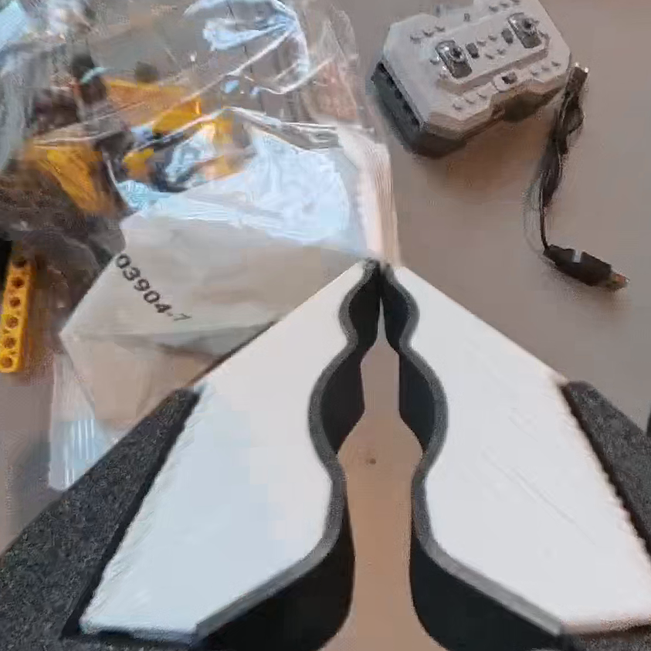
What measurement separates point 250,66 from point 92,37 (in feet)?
0.174

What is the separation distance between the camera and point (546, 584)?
2.58 inches

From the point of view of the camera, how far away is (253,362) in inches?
4.09

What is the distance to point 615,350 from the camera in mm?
325

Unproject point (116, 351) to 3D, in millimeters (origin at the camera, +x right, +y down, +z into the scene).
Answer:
(-58, 8, 182)

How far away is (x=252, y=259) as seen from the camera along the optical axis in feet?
0.499

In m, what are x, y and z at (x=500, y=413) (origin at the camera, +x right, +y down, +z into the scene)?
(0.026, 0.013, 0.089)

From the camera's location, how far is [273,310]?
16.1cm

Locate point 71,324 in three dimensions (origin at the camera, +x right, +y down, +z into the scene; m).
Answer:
(-0.068, 0.000, 0.176)

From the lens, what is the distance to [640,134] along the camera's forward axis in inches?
14.41

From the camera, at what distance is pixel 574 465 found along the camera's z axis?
8.0 cm

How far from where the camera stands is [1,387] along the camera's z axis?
0.260 metres

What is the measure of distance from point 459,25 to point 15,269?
23.8 centimetres

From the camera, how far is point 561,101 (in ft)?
1.176
